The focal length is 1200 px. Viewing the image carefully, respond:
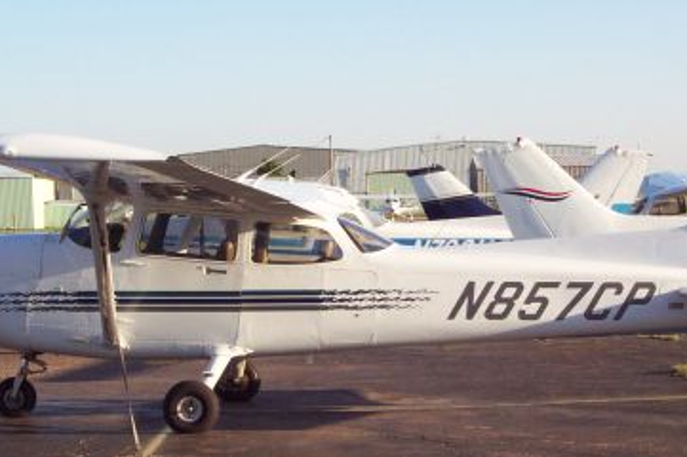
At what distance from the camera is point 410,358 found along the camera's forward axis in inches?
605

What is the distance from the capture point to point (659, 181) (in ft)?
153

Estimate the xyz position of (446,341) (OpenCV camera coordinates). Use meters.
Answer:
(0.90, 0.99, 10.48)

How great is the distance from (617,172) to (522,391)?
16.2 metres

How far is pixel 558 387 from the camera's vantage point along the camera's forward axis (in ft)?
41.3

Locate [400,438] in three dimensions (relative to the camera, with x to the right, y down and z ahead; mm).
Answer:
(472, 1737, 9824)

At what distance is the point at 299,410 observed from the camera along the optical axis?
11.4 meters

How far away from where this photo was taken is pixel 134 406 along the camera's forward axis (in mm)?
11759

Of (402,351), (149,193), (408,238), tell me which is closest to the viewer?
(149,193)

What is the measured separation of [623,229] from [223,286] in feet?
26.0

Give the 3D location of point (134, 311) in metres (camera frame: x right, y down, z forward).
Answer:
(-1.84, 0.73, 10.51)

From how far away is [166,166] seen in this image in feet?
28.1

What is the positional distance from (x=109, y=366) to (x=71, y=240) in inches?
170

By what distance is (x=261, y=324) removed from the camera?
10478 mm

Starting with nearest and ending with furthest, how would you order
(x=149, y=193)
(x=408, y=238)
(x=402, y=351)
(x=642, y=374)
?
(x=149, y=193) → (x=642, y=374) → (x=402, y=351) → (x=408, y=238)

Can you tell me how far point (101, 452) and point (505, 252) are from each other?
3864 millimetres

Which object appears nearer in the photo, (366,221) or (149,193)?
(149,193)

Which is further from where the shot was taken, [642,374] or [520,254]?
[642,374]

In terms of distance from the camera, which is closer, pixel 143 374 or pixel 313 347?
pixel 313 347

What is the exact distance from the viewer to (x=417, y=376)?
13730 mm

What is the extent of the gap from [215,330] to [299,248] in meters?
1.03

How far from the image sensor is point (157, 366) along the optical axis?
15.2 m

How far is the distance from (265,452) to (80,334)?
2261 millimetres
